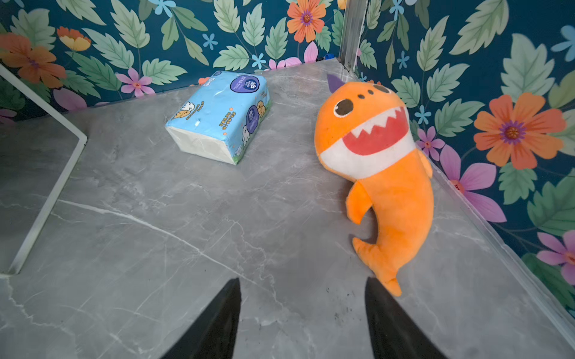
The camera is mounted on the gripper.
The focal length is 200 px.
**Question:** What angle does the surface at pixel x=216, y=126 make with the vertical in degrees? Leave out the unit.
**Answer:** 83

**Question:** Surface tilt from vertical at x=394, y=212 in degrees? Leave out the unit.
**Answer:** 37

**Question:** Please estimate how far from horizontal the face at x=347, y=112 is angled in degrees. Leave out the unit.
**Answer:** 31

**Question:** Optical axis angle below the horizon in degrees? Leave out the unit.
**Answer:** 56

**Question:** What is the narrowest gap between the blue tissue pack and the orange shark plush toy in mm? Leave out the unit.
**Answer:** 99

